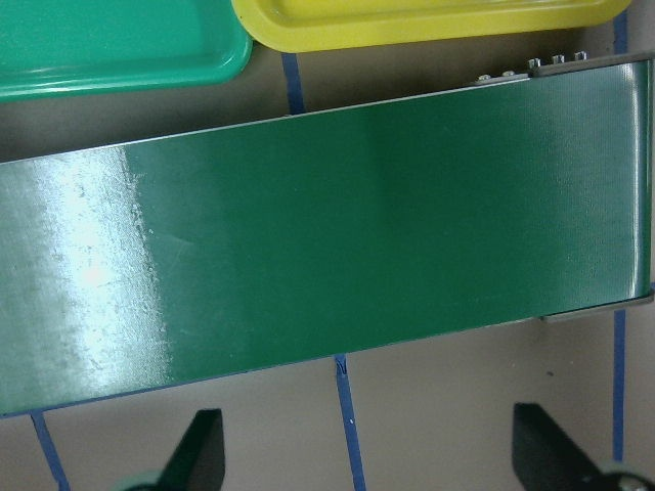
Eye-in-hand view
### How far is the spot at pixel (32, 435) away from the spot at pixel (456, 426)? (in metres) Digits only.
0.348

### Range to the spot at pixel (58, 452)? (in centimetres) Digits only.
38.3

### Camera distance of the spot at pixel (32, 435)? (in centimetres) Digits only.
37.7

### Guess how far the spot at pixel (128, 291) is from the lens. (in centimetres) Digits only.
28.6

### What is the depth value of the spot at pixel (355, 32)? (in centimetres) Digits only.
29.6

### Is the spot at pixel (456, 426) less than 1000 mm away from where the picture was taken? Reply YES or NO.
YES.

